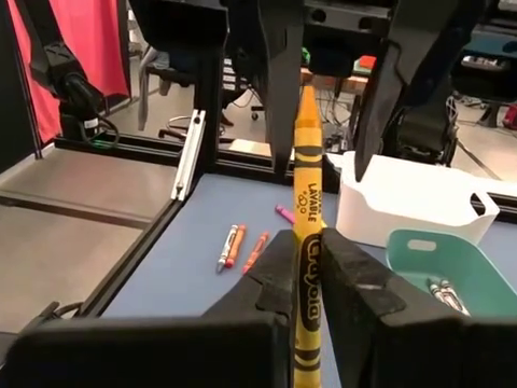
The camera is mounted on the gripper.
Give the up/down error between the gripper's forward axis and the yellow crayon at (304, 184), measured in the wrist camera view. Round it. Write numbers in words. Two centimetres up.
